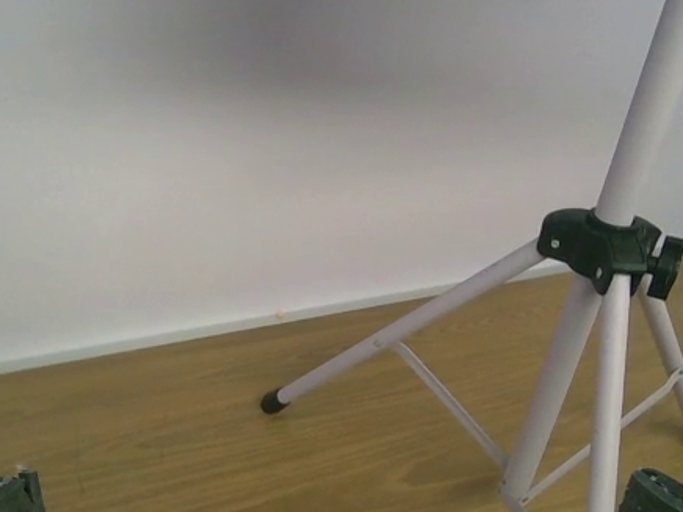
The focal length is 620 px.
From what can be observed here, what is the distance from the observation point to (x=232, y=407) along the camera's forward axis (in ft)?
1.78

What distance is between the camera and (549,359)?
0.37 m

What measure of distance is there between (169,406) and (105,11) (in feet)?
1.08

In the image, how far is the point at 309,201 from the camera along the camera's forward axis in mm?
624

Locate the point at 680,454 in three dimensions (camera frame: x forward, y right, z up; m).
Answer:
(0.534, 0.296, -0.174)

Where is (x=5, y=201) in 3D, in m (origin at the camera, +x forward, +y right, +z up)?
(0.515, -0.286, 0.047)

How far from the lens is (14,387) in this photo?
1.781 feet

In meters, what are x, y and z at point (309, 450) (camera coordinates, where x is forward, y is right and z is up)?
(0.508, -0.027, -0.163)

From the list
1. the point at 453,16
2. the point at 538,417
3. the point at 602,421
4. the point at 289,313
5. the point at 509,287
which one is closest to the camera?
the point at 602,421

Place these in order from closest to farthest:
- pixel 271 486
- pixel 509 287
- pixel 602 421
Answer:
pixel 602 421 < pixel 271 486 < pixel 509 287

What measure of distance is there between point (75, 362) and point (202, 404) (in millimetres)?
139

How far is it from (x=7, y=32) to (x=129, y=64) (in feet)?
0.29

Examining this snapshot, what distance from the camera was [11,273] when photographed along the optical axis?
1.799 ft

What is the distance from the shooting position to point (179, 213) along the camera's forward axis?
580mm

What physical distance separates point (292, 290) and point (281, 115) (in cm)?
19.8

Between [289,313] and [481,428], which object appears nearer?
[481,428]

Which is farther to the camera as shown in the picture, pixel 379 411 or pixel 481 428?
pixel 379 411

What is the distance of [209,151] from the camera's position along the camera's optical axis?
55.8cm

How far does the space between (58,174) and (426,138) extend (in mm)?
351

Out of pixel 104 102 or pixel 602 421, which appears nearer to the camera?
pixel 602 421

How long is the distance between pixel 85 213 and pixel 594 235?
16.80 inches

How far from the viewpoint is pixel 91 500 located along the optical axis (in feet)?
1.48

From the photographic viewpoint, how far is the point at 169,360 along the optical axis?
0.59 m
